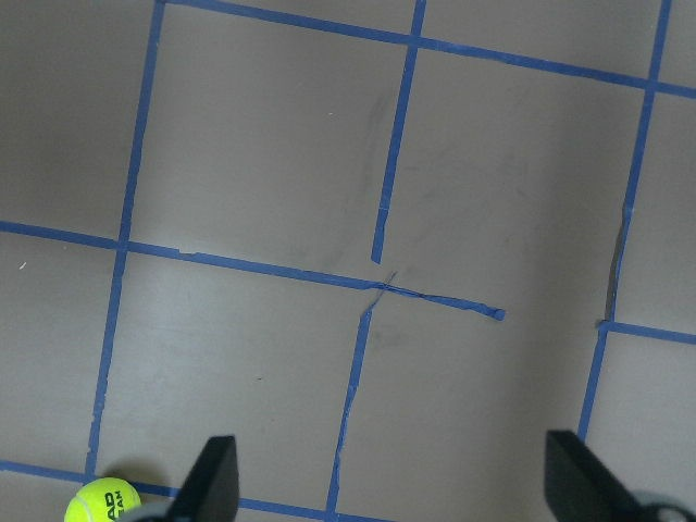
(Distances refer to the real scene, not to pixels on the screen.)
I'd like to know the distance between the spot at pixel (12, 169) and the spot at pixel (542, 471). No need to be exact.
About 599 mm, straight-line.
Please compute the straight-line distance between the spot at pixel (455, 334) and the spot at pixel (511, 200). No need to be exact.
It's about 142 mm.
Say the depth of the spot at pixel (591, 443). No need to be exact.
Close to 508 mm.
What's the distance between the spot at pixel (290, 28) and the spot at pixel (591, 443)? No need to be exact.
I get 505 mm.
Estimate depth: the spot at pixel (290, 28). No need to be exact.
I'd say 479 mm.
